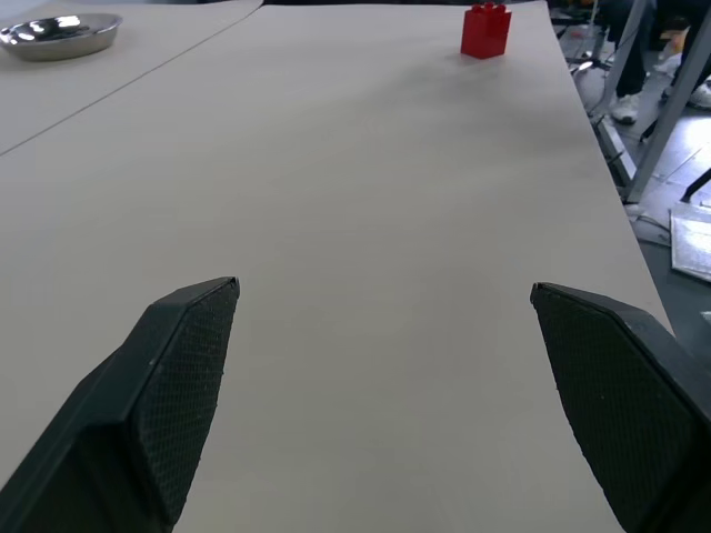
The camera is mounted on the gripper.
Compared with pixel x=473, y=114, is pixel x=61, y=50 closer to the camera?
Answer: no
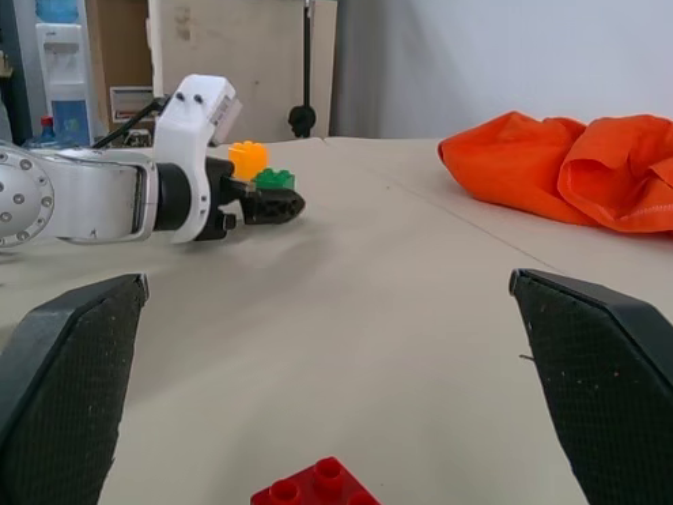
Compared with pixel x=371, y=364, is pixel x=49, y=257 closer to the camera?
Answer: no
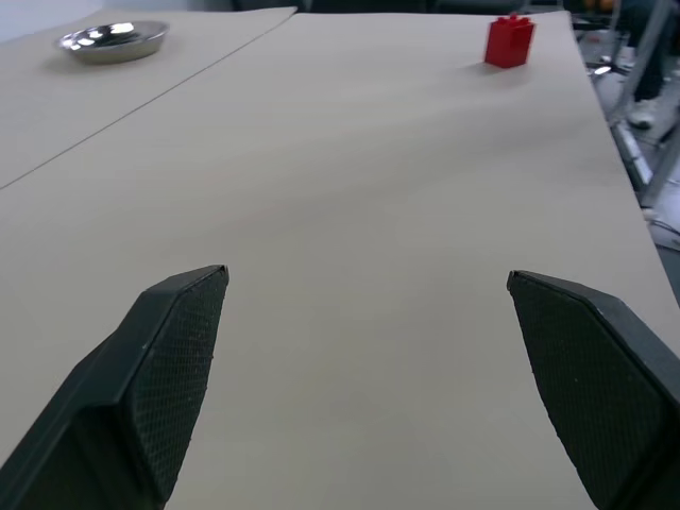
Compared with pixel x=149, y=101, is pixel x=578, y=413 closer to the camera?
Answer: yes
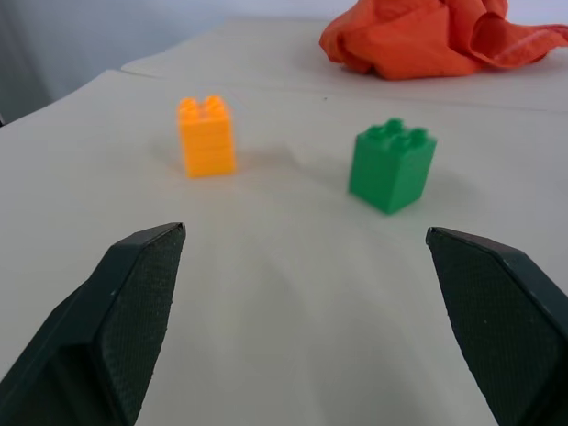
Compared with pixel x=425, y=151, is pixel x=161, y=298 closer to the camera?
Answer: yes
